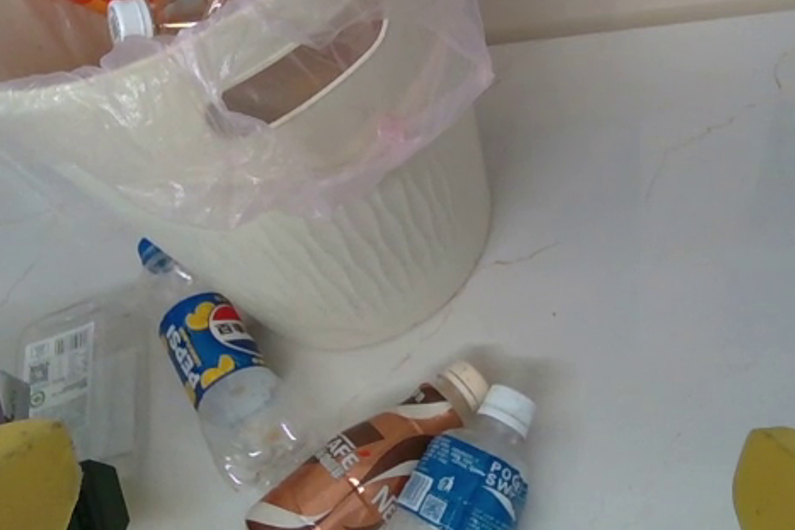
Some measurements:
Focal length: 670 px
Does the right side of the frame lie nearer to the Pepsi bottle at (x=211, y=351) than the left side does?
No.
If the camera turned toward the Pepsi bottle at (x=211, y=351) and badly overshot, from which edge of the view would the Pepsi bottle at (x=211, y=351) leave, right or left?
Right.
